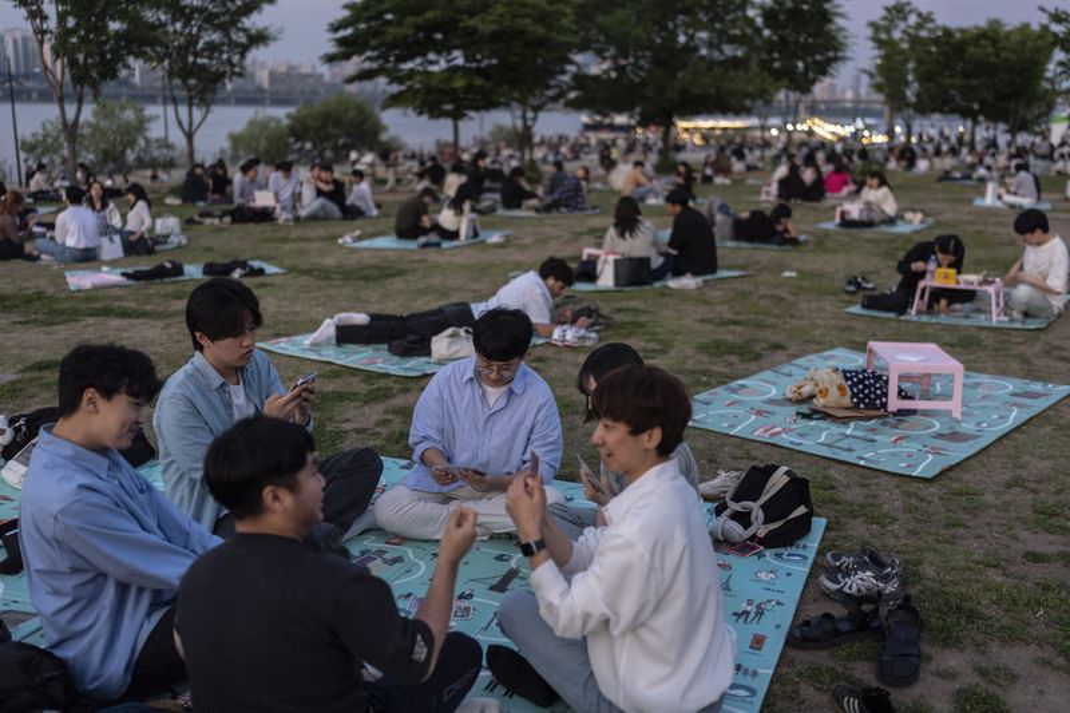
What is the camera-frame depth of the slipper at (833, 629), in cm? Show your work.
Opposite edges: (787, 643), (877, 614)
Actual size across the line of sight ~ 38.9 cm
Size in the image = sqrt((877 - 787)**2 + (643 - 614)**2) = 95 px
Focal length ~ 980 px
Distance from the camera = focal length * actual size / size in the image = 980 * 38.9 / 95 = 401.3 cm
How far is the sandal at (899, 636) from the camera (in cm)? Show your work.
Opposite edges: (909, 595), (893, 687)
Actual size across the line of sight ~ 36.3 cm
Size in the image = sqrt((909 - 893)**2 + (687 - 595)**2) = 93 px
Distance from the camera = focal length * actual size / size in the image = 980 * 36.3 / 93 = 382.5 cm
